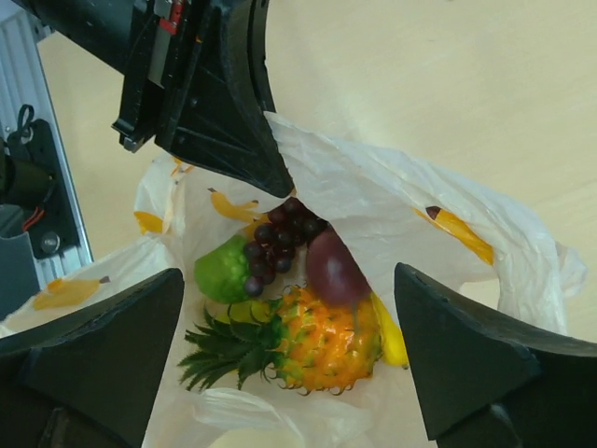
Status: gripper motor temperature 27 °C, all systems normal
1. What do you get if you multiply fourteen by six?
Fourteen multiplied by six is eighty-four.
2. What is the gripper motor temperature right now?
27 °C
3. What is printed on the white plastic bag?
It has yellow banana-like shapes with dark tips printed on it.
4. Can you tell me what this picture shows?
Robot grippers are around an open white plastic bag that holds a pineapple, dark grapes and other fruit on a pale surface.
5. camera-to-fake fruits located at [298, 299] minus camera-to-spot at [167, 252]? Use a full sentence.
From the camera, the fake fruits located at [298, 299] are more distant than the spot at [167, 252] by 8.2 centimetres.
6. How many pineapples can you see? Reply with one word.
One
